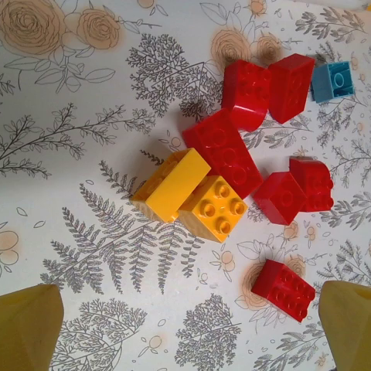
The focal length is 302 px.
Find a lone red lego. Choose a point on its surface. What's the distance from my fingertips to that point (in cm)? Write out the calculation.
Where the fingertips would meet: pixel (190, 296), depth: about 9.4 cm
Lone red lego: pixel (283, 289), depth: about 24.3 cm
Ahead = object depth - fingertip depth = 24.3 - 9.4 = 14.9 cm
Right of the fingertips: about 7.8 cm
Down from the fingertips: about 5.0 cm
Total distance = sqrt(ahead^2 + right^2 + down^2) = sqrt(14.9^2 + 7.8^2 + 5.0^2) = 17.5 cm
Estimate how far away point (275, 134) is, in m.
0.27
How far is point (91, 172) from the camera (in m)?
0.19
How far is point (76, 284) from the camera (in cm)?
18.9
